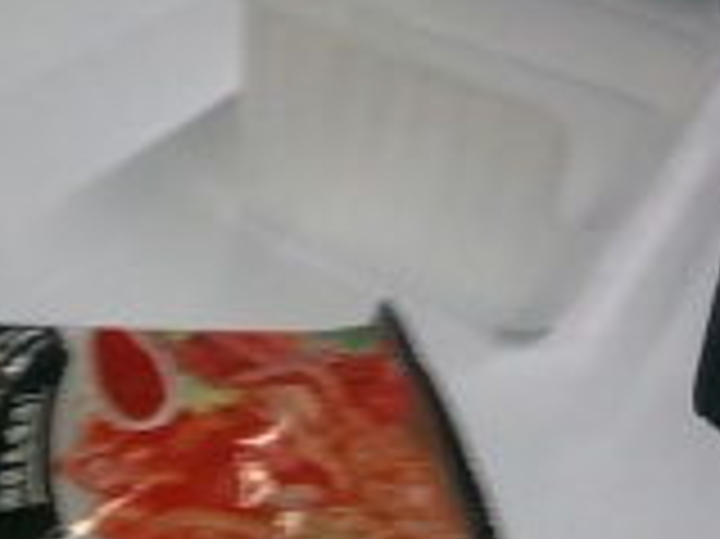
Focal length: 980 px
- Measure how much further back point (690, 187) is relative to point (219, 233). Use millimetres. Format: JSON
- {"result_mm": 86}
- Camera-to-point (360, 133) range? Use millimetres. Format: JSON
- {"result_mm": 327}
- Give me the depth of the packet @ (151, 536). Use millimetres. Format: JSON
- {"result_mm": 222}
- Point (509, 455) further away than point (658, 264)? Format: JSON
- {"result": false}
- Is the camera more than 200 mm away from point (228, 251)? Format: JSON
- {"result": true}
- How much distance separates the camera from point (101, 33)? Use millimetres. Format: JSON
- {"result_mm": 480}
